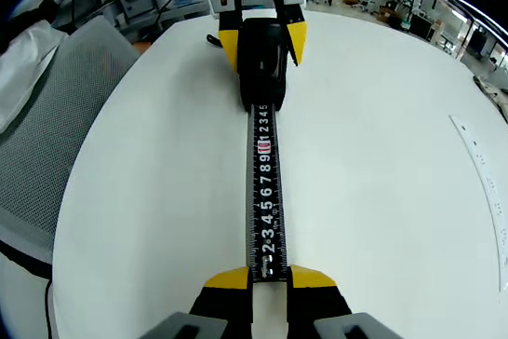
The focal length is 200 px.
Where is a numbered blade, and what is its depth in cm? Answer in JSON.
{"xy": [266, 245], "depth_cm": 12.1}
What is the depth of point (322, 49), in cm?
27.7
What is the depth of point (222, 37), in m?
0.157
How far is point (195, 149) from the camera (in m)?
0.175
